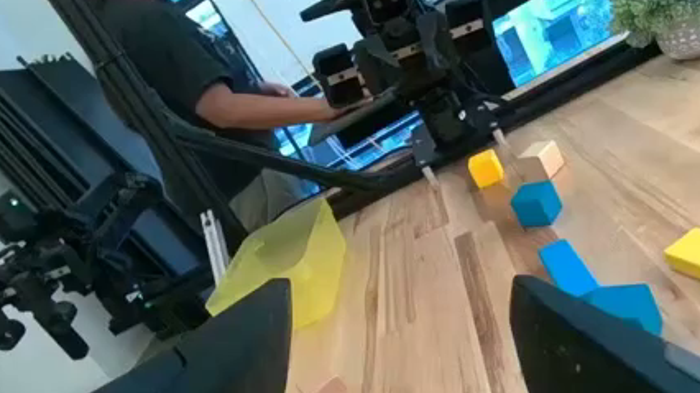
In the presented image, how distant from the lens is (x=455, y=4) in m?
0.549

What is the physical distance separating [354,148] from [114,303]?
55.5 centimetres

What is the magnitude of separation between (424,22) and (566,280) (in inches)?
12.05

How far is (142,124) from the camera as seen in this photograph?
0.752 m

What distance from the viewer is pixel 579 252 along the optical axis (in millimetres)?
413

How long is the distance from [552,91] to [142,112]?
56.8 centimetres

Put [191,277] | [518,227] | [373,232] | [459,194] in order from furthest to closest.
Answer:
[191,277] > [373,232] > [459,194] > [518,227]

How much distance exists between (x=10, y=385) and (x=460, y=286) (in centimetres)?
245.8

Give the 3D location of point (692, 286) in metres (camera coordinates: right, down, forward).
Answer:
(0.211, 0.056, 0.323)

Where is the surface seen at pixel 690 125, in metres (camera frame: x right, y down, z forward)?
(0.315, -0.065, 0.487)

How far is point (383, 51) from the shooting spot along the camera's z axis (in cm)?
56.5

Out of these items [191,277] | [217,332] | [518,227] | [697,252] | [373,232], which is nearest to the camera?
[217,332]

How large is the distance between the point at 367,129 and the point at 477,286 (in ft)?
2.306

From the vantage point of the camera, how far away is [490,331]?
0.389 metres

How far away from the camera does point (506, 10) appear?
1053 mm

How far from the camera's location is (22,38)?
289.5 centimetres

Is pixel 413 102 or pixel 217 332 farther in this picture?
pixel 413 102

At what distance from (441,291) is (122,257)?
624 millimetres

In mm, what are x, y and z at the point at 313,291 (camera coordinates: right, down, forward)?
(-37, 97, 540)

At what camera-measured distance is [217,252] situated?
781mm

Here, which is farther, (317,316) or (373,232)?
(373,232)

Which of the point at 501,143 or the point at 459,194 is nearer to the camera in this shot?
the point at 459,194

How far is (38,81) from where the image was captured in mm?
2852
